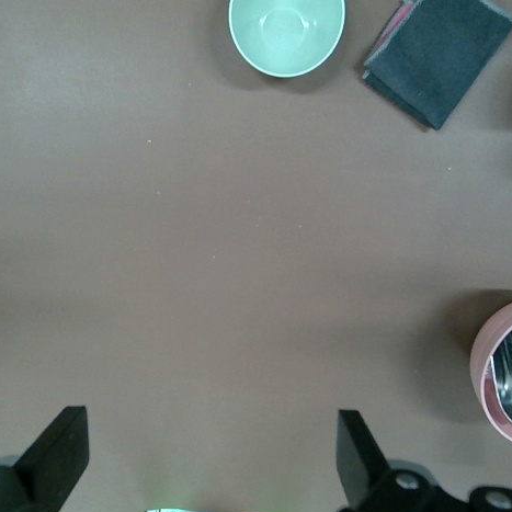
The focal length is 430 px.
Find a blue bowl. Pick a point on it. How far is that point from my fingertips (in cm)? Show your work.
Where the fingertips would meet: at (216, 419), depth ≈ 16.4 cm
Blue bowl: at (283, 37), depth ≈ 47.2 cm
Forward = object depth - fingertip depth = 47.2 - 16.4 = 30.8 cm
Right of the fingertips ≈ 5.5 cm
Down from the fingertips ≈ -31.4 cm
Straight-line distance = √(forward² + right² + down²) = √(30.8² + 5.5² + (-31.4)²) = 44.3 cm
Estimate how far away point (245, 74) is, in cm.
49.3
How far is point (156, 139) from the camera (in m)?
0.514
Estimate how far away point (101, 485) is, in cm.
64.3
